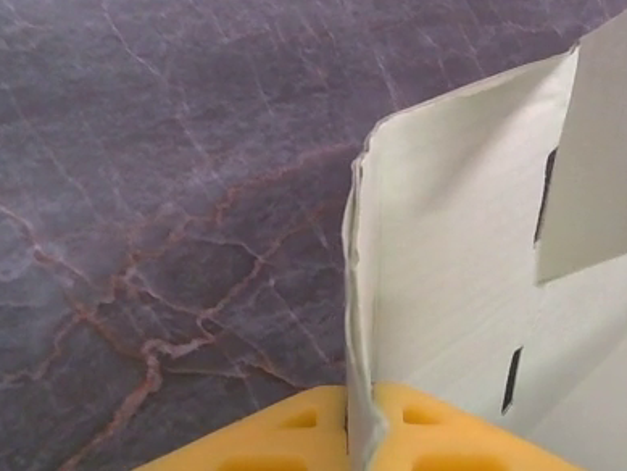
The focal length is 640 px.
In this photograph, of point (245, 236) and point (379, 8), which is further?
point (379, 8)

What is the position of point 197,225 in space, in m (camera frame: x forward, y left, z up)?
(0.137, 0.025, 0.002)

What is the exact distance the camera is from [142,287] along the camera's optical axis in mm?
130

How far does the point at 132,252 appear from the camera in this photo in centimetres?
13.0

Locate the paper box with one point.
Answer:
(463, 281)

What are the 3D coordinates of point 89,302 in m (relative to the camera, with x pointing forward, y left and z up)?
(0.125, 0.043, -0.013)

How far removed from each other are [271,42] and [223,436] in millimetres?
102

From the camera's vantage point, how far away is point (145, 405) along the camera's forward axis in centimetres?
12.7

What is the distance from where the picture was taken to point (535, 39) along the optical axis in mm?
199

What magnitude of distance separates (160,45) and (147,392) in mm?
73

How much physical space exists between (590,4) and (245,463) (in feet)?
0.686

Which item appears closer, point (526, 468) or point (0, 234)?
point (526, 468)

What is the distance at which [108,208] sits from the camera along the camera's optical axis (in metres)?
0.128

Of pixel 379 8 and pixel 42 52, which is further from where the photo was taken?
pixel 379 8

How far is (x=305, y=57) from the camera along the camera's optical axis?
0.155 metres

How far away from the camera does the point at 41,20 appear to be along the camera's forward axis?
12.7 centimetres

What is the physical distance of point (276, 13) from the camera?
153 mm
